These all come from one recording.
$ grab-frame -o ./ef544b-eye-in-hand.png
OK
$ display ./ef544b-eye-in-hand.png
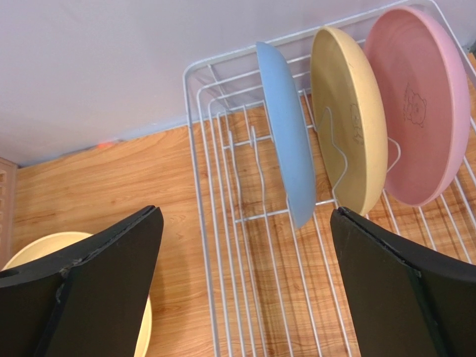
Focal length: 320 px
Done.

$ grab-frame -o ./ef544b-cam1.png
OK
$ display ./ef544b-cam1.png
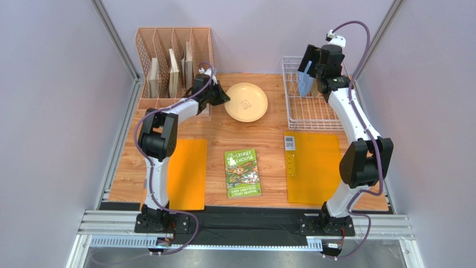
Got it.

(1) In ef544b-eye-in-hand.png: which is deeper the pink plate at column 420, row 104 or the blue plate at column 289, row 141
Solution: the pink plate
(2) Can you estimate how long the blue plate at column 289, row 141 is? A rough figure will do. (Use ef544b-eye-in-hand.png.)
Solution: 6 inches
